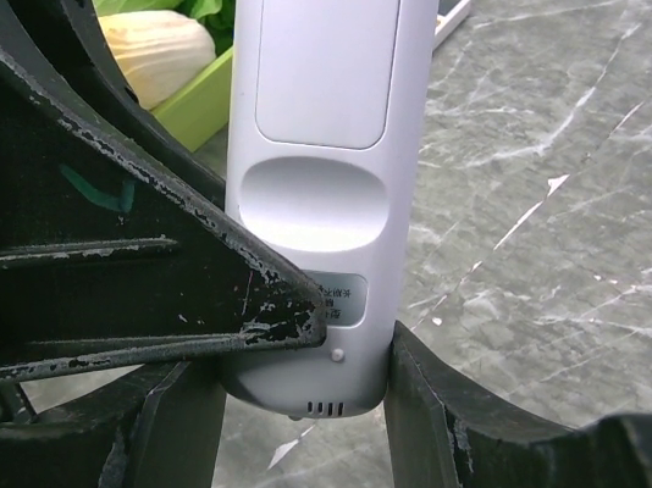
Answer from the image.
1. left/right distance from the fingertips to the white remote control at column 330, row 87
Right by 0.7 centimeters
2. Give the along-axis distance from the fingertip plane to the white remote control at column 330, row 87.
~1.3 centimeters
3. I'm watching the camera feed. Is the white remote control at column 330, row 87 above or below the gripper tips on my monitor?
Above
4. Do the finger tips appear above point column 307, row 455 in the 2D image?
Yes
